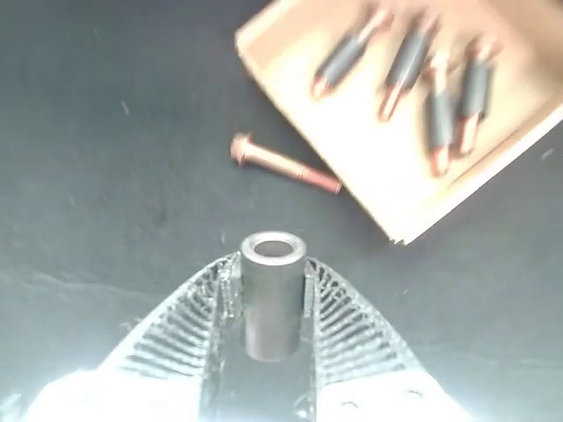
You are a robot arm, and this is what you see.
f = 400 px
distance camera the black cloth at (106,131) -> 28.1 centimeters
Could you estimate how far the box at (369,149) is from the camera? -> 25.6 centimeters
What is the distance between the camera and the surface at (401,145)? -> 25.4 centimeters
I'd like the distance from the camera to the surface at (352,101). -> 25.8 centimeters
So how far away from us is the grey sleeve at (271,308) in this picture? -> 12.2 centimeters
